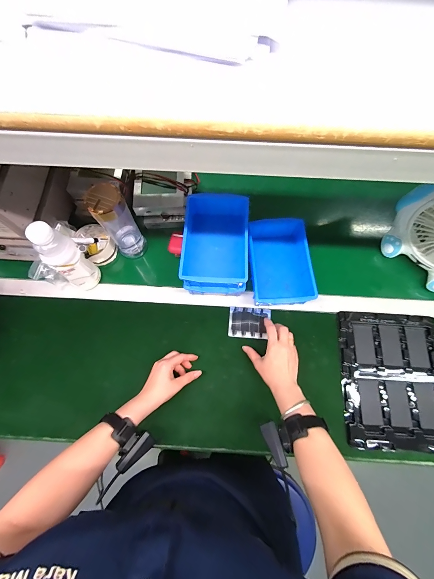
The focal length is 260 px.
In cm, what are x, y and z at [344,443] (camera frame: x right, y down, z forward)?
(26.4, 31.8, 53.7)

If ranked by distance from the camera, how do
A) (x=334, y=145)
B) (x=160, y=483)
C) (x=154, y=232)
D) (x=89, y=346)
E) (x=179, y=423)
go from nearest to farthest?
1. (x=334, y=145)
2. (x=160, y=483)
3. (x=179, y=423)
4. (x=89, y=346)
5. (x=154, y=232)

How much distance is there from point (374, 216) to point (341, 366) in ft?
1.460

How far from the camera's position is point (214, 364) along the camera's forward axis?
1.883 ft

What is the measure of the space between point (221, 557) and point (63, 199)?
712 millimetres

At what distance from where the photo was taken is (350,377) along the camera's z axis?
57.1 cm

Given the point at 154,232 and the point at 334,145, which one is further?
the point at 154,232

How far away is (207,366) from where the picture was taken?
57.3 cm

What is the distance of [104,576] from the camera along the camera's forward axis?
0.597 ft

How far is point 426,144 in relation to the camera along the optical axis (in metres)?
0.213

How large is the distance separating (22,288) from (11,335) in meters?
0.114

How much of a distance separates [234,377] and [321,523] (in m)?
0.275

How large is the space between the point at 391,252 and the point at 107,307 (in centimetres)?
70.6

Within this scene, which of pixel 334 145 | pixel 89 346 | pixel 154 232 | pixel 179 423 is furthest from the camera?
pixel 154 232

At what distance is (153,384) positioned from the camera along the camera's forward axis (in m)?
0.483

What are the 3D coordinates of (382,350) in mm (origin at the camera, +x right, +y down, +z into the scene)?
(377, 138, 591)

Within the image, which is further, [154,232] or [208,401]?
[154,232]

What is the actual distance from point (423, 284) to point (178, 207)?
0.650 m

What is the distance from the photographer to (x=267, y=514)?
0.363 m

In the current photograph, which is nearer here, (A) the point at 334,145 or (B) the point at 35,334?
(A) the point at 334,145

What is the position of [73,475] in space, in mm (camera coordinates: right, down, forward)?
(-194, 253, 353)

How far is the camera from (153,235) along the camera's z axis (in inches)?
27.84

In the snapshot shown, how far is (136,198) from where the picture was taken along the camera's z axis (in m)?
0.627
